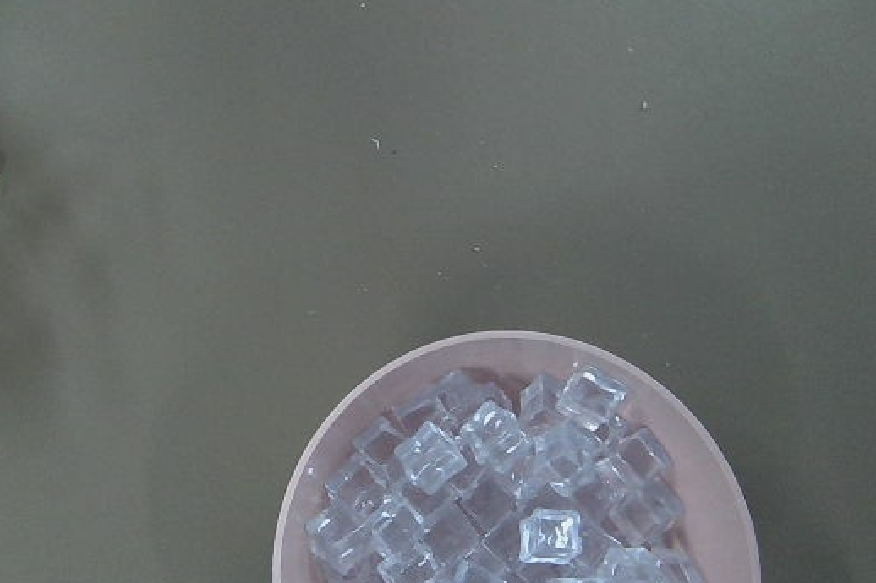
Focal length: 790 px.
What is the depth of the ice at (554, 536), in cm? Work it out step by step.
True span ~ 2.6 cm
Endpoints: (521, 536), (579, 536)
Apparent span = 579 - 521 = 58 px
Distance from the camera = focal length * true span / apparent span = 790 * 2.6 / 58 = 35.4 cm
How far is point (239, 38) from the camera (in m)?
0.466
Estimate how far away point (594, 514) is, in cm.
36.0
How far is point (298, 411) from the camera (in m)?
0.431
